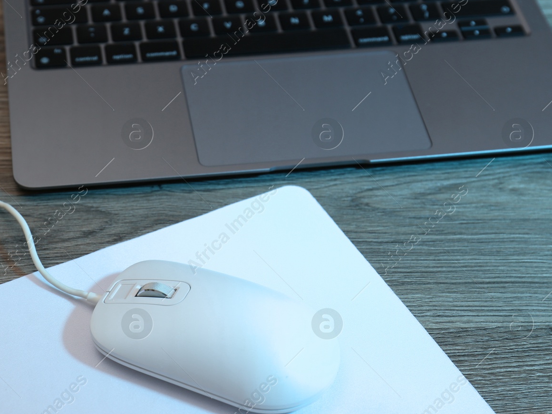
width of the computer mouse seen at (216, 336), in inches? Roughly is fine.

Something like 2 inches.

Which spans more at its longest, the laptop trackpad seen at (303, 108) or the black key seen at (269, 42)?

The laptop trackpad is the larger one.

How long is it, the computer mouse seen at (216, 336), in inches? Roughly is fine.

Probably 4 inches.

Estimate the real-world distance between the computer mouse seen at (216, 336) and the laptop trackpad seen at (303, 108). Answer in inches. Roughly is fine.

roughly 6 inches

